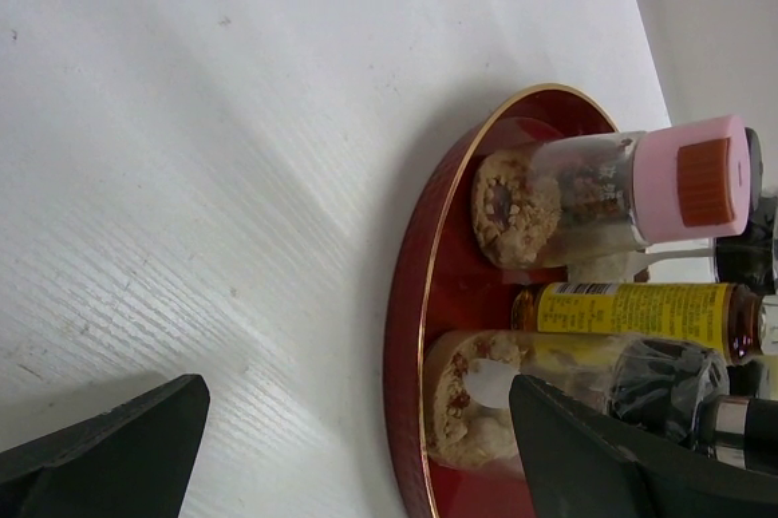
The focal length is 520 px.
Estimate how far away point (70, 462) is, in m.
0.088
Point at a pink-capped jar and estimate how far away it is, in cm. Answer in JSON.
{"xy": [684, 181], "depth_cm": 19.6}
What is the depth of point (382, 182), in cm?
21.9
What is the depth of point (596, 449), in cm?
8.9
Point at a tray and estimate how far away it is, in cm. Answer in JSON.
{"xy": [410, 335], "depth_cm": 20.3}
